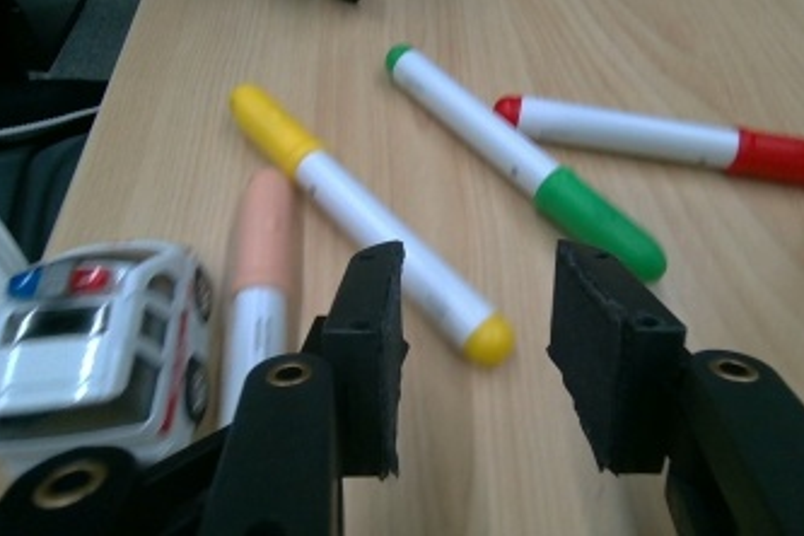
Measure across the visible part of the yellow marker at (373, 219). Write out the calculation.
Real size ≈ 1.4 cm
Opposite edges: (353, 240), (385, 208)
Size in the image = √((385 - 353)² + (240 - 208)²) = 45 px
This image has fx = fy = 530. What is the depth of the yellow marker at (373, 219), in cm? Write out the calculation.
Distance = focal length · real size / size in the image = 530 · 1.4 / 45 = 16.5 cm
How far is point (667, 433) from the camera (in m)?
0.076
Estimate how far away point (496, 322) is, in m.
0.146
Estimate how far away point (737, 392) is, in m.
0.064
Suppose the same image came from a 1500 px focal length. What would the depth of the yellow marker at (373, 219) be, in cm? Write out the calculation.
Distance = focal length · real size / size in the image = 1500 · 1.4 / 45 = 46.7 cm
